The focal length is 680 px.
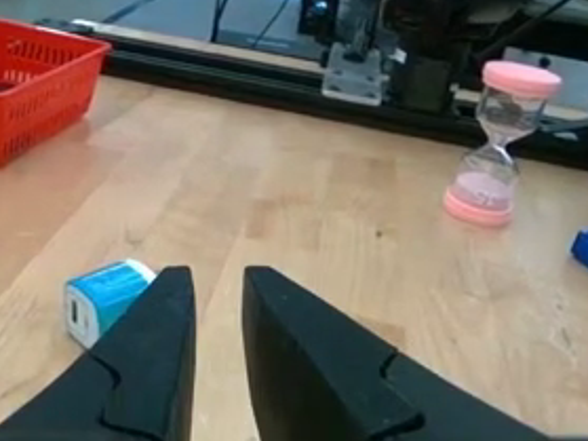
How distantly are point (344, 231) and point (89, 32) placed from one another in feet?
1.28

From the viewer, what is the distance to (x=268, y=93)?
1.966 feet

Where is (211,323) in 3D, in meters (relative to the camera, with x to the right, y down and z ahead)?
(-0.039, 0.048, 0.324)

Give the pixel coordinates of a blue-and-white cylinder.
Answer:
(108, 300)

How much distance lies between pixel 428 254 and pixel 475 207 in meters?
0.07

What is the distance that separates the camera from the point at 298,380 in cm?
7.9

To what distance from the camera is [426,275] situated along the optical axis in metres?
0.40

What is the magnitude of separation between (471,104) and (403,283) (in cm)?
29.2

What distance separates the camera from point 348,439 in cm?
6.7

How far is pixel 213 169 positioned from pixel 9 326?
210 millimetres

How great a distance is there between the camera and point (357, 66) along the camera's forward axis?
67.1cm

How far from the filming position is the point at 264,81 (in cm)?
60.6

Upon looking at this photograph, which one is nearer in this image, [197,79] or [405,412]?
[405,412]

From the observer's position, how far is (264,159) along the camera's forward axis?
503mm

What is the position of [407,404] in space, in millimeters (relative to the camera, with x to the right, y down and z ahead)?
(10, 17, 68)

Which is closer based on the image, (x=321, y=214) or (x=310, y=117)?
(x=321, y=214)

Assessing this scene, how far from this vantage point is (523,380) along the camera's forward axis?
33.9 cm

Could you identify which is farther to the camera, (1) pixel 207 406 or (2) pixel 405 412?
(1) pixel 207 406
